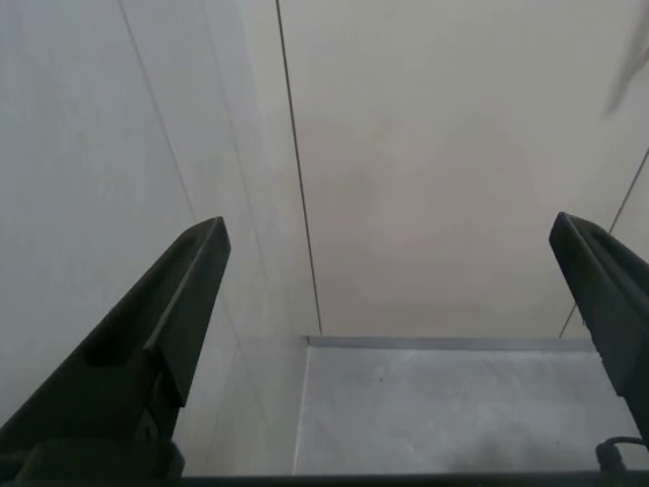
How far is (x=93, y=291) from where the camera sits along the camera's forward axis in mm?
189

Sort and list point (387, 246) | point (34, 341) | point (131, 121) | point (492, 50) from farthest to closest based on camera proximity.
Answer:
1. point (387, 246)
2. point (492, 50)
3. point (131, 121)
4. point (34, 341)

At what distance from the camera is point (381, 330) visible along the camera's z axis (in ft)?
2.341

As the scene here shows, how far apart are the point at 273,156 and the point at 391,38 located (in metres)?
0.172

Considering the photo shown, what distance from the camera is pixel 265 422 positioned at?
0.509 meters

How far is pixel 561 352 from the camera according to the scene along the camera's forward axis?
0.791 meters

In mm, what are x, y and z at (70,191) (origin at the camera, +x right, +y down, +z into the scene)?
(-96, -20, 176)

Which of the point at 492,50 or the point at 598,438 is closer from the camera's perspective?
the point at 492,50

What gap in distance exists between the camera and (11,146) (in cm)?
14.9

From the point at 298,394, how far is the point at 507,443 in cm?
35.3

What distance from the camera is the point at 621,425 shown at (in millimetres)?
692

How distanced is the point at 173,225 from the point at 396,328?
0.514m

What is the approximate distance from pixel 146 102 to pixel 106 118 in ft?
0.114

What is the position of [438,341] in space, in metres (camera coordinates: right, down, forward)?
(0.213, 0.182, 0.802)

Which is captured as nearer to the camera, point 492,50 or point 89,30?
point 89,30

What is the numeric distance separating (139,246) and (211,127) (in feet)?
0.404

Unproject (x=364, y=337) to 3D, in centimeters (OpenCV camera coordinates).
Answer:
(7.3, 16.9, 79.1)

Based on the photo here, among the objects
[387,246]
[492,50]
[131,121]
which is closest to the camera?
[131,121]

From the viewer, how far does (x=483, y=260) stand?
586 mm

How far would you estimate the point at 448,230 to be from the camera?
0.552m

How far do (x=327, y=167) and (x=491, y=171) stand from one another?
18.5cm

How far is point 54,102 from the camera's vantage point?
167 millimetres

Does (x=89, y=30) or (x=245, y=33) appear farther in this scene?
(x=245, y=33)
